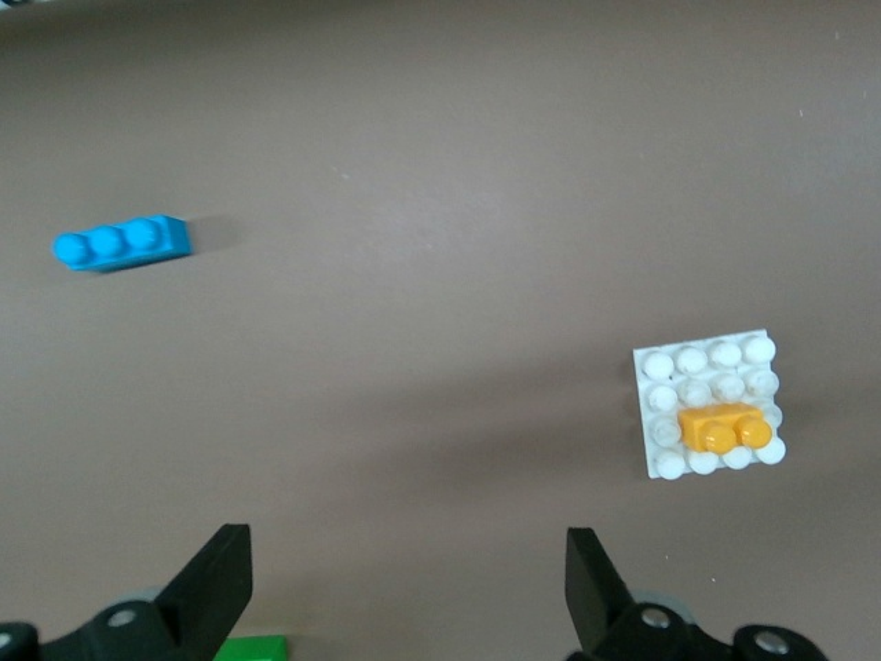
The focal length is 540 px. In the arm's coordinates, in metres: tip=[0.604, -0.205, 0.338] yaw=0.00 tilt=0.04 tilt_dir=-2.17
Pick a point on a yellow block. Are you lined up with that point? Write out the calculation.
Yellow block: pixel (717, 427)
Where the gripper would land: (442, 357)
Gap right in the picture ~ 0.238 m
Gap up in the picture ~ -0.058 m
Picture right, in the arm's axes = (cos(yaw), sin(yaw)) = (cos(0.00), sin(0.00)) = (1.000, 0.000)
Picture up, in the arm's axes = (-sin(yaw), cos(yaw)) = (0.000, 1.000)
Move = gap right * picture right + gap up * picture up = 0.238 * (1.000, 0.000) + (-0.058) * (0.000, 1.000) = (0.238, -0.058) m
New position = tip + move = (0.604, -0.205) + (0.238, -0.058) = (0.842, -0.263) m
Length of the move = sqrt(0.238**2 + (-0.058)**2) = 0.245 m
Lined up (within 0.02 m)? 0.245 >= 0.02, so no
